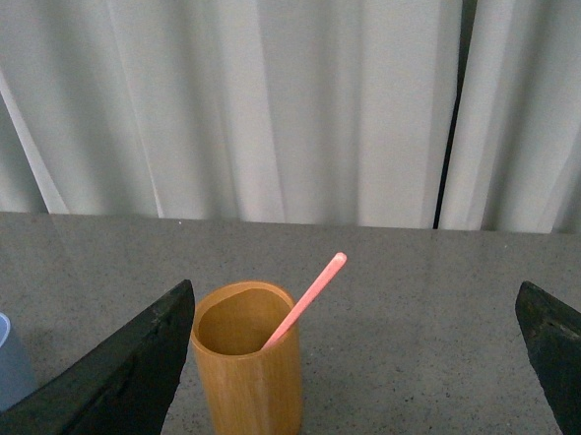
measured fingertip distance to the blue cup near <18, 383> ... 378 mm
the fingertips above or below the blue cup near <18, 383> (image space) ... above
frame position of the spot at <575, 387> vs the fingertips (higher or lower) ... lower
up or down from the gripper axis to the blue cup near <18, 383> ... down
